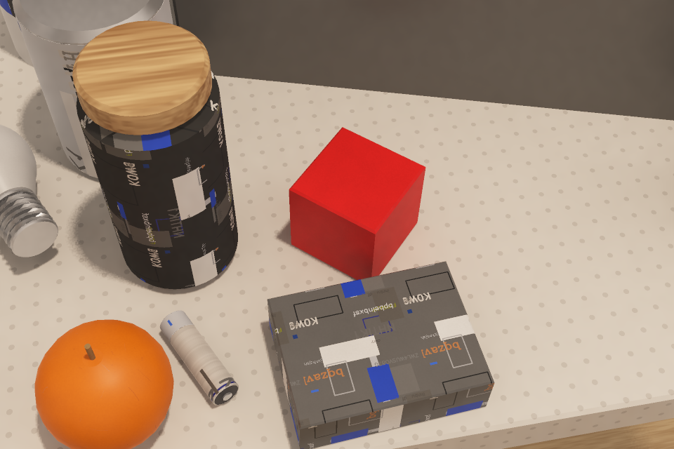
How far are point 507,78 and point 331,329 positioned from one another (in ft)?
0.663

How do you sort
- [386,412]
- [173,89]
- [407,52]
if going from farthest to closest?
[407,52] → [386,412] → [173,89]

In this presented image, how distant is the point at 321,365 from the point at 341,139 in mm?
119

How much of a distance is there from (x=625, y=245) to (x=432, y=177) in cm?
11.2

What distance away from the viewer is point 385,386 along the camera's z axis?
1.293 ft

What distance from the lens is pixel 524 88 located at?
0.524 metres

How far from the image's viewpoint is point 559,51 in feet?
1.632

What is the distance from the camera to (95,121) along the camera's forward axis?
35.8cm

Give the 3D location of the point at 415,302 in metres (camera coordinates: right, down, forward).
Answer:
(0.038, 0.038, 0.420)

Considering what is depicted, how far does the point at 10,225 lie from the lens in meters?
0.434

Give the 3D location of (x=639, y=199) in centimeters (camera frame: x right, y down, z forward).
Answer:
(17.0, -1.4, 49.4)

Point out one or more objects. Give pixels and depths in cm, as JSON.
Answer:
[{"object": "box", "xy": [377, 354], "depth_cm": 40.3}, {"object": "battery", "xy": [199, 357], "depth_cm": 41.5}]

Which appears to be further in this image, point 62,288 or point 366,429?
point 62,288

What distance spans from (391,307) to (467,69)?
0.564 feet

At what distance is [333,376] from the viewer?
397 mm

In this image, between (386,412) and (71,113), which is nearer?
(386,412)

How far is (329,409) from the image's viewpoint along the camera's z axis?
387 millimetres

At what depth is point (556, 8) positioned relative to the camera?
473 millimetres
